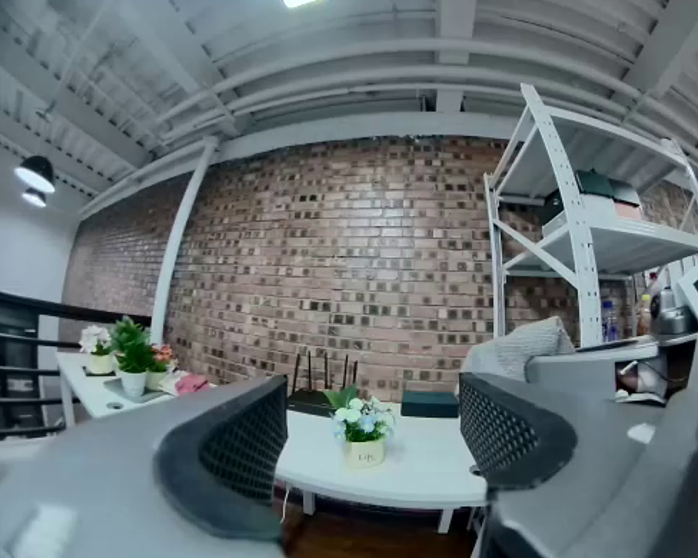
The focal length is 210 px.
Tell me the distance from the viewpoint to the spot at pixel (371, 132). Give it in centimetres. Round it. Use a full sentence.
Looking through the camera, the spot at pixel (371, 132) is about 132cm away.
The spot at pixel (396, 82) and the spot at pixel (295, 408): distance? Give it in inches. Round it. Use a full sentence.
Between the spot at pixel (396, 82) and the spot at pixel (295, 408), the distance is 74in.
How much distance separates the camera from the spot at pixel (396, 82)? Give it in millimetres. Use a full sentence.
The spot at pixel (396, 82) sits 1062mm from the camera.
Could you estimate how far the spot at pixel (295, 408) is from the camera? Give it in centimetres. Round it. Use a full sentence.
Along the camera's viewing axis, the spot at pixel (295, 408) is 80cm out.
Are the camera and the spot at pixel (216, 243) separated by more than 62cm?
Yes
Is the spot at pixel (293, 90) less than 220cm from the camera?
Yes
